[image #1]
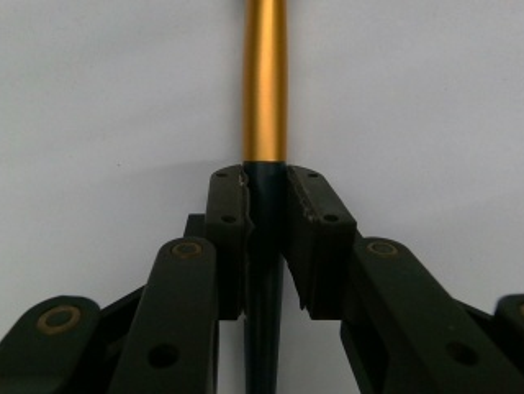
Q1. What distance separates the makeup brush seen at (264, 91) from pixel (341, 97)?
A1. 1.3 inches

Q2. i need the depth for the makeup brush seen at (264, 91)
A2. 3.4 inches

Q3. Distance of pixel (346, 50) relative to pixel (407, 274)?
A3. 2.9 inches

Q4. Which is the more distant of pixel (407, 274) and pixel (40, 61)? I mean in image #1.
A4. Pixel (40, 61)

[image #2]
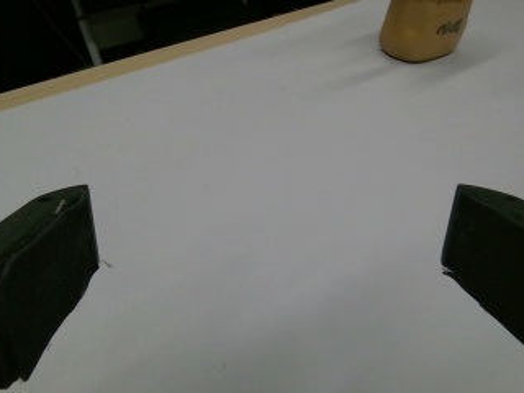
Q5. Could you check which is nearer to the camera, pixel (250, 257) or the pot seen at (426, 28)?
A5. Pixel (250, 257)

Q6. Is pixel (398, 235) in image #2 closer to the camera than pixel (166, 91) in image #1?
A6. No

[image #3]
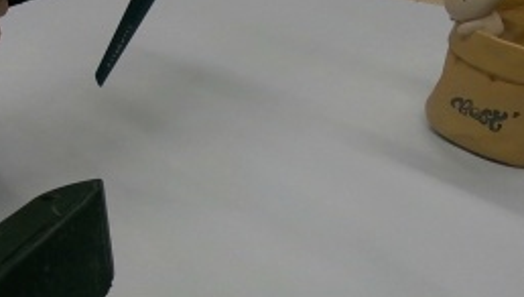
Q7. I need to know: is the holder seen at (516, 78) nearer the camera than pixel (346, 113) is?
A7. Yes

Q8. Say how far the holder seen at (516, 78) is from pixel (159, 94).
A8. 10.2 inches

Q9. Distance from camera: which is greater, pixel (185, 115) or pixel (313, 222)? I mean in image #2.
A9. Pixel (185, 115)

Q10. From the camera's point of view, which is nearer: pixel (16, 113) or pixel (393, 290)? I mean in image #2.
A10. Pixel (393, 290)

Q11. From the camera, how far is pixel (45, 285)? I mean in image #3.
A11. 2.6 inches

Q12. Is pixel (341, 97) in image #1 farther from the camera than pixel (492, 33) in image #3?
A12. No

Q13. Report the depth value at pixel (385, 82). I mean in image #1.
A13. 4.4 inches

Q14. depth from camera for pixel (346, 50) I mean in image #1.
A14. 4.3 inches

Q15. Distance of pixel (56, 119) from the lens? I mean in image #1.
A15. 4.1 inches

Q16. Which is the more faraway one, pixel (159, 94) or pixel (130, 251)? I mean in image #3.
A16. Pixel (159, 94)

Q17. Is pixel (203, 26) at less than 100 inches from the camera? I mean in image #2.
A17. Yes

